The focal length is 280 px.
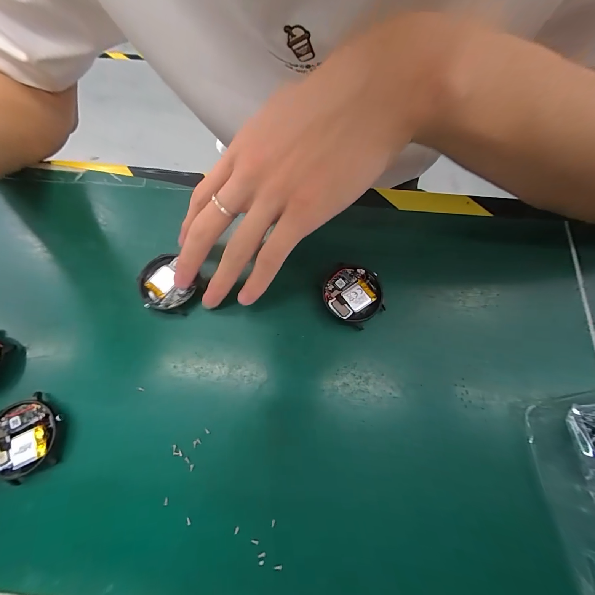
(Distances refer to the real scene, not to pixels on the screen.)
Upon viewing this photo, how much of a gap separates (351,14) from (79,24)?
23.4 centimetres

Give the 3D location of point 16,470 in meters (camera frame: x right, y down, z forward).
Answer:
(-0.174, 0.107, 0.175)

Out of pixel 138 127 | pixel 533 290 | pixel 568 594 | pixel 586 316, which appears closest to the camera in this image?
pixel 568 594

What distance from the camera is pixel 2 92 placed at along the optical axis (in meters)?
0.24

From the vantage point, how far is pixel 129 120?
4.064 ft

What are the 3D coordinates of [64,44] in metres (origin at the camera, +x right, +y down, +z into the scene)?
(-0.204, -0.222, 0.248)

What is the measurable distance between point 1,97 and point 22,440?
0.27 m

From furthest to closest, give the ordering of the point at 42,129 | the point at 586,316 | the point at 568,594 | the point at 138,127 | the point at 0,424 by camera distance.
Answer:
the point at 138,127, the point at 42,129, the point at 586,316, the point at 0,424, the point at 568,594

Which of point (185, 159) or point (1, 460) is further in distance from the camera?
point (185, 159)

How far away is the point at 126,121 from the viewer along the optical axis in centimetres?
123.5

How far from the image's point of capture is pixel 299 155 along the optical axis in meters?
0.14

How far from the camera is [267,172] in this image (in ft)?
0.51

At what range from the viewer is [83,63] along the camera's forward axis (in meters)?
0.28

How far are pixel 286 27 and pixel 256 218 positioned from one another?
0.557ft

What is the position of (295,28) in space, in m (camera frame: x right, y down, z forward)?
(-0.002, -0.207, 0.217)

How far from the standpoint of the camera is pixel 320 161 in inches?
5.52

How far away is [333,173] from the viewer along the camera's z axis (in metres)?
0.14

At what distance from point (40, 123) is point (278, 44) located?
23.4cm

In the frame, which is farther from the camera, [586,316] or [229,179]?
[586,316]

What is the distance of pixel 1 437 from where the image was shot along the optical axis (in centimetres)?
18.0

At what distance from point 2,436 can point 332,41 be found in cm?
36.3

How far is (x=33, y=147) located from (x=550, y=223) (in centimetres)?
47.0

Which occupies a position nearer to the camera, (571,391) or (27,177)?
(571,391)
